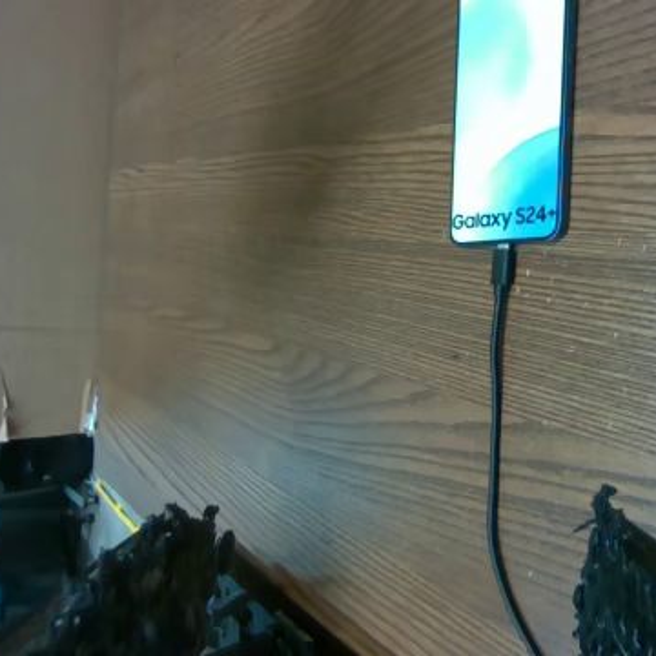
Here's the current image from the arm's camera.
(1) If I'm the end effector, what's the offset to the phone @ (516, 33) from my fingertips (cm)? A rough figure will do. Use a full sentence.
Solution: The three-part move needed to put the fingertips on the phone @ (516, 33) is 6 cm to the right, 8 cm up and 28 cm forward.
